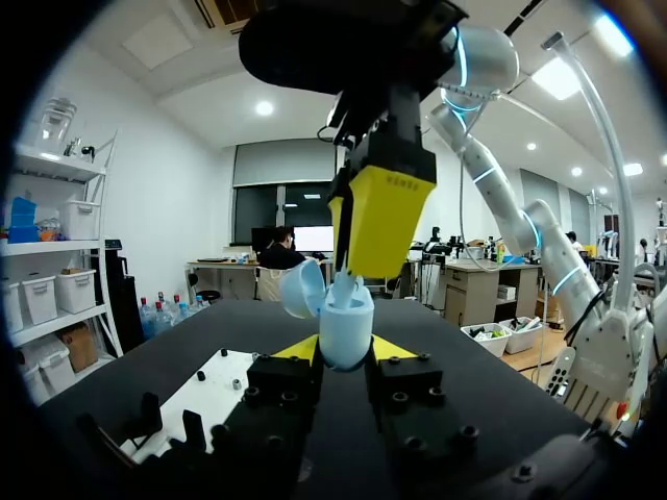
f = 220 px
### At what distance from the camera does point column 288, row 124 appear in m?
2.44 metres.

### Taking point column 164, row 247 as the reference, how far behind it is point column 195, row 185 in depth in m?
0.54 metres.

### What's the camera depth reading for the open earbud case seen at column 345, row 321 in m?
0.09 metres.

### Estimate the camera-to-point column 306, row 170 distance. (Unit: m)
2.95 metres.

